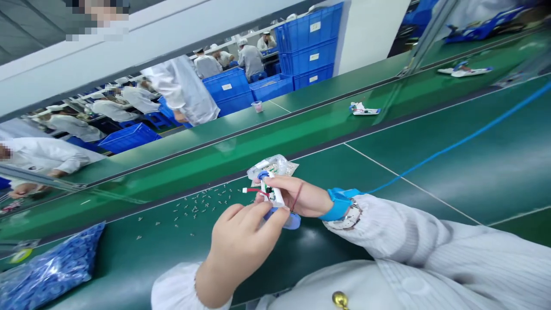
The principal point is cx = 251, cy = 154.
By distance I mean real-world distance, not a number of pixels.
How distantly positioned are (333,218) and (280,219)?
86mm

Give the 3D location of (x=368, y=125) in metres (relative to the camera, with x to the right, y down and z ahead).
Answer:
(0.469, -0.157, 0.545)

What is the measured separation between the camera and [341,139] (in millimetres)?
525

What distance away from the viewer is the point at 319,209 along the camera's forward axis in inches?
7.29

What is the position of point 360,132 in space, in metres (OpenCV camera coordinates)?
(0.422, -0.114, 0.524)

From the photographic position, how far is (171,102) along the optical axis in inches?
39.11

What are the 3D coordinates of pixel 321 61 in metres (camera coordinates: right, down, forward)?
(0.842, -1.490, 1.629)

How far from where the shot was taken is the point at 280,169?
0.410 metres

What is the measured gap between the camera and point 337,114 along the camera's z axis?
0.665 meters

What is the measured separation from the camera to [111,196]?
2.463ft

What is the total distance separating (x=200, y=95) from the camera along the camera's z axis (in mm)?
1100

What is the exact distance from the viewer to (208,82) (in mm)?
1524

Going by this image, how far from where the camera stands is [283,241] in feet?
1.531
